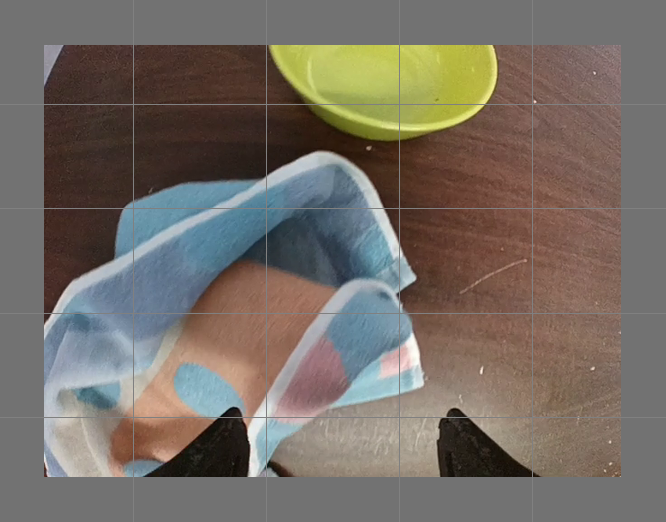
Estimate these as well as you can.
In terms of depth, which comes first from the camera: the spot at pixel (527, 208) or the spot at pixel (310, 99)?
spot at pixel (310, 99)

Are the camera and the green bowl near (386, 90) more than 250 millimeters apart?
no

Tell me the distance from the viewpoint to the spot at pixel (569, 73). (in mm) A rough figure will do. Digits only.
179

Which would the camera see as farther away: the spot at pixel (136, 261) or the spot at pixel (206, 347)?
spot at pixel (206, 347)

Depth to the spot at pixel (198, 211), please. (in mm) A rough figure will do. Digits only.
114

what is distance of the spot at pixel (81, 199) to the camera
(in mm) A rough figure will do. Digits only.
147

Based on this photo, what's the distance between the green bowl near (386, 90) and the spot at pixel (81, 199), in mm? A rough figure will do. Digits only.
208

